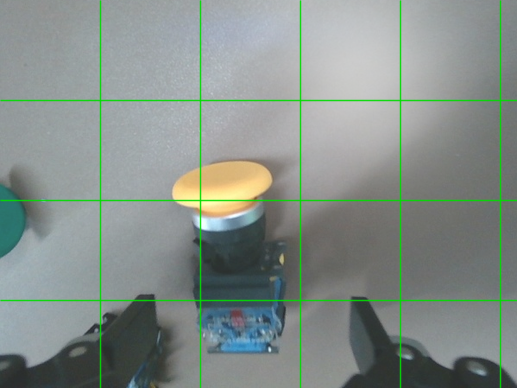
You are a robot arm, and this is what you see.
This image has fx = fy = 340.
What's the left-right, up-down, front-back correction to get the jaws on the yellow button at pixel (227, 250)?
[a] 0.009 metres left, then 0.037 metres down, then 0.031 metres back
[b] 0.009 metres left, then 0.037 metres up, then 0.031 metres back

b

